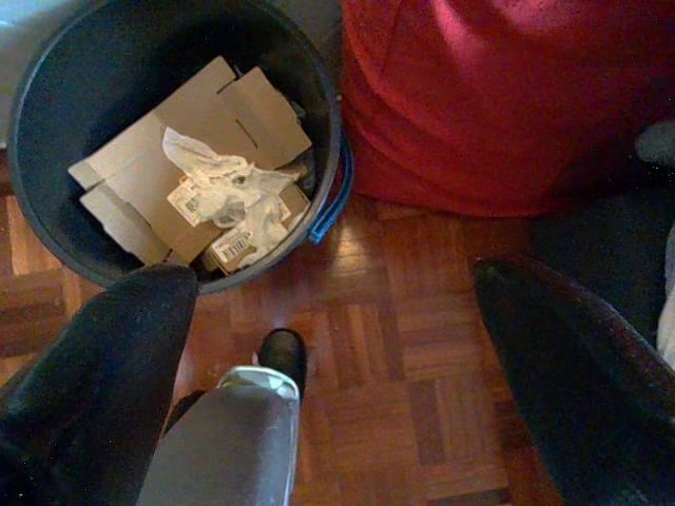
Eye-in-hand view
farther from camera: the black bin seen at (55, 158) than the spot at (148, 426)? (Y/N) Y.
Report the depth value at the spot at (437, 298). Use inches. Approx. 25.0 in.
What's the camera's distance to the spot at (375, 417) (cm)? Approx. 62.8 cm.
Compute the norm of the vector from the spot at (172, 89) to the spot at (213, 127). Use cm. Approx. 8.8 cm.
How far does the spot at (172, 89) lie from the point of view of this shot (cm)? Approx. 52.8 cm.
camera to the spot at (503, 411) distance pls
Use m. Approx. 0.634 m.
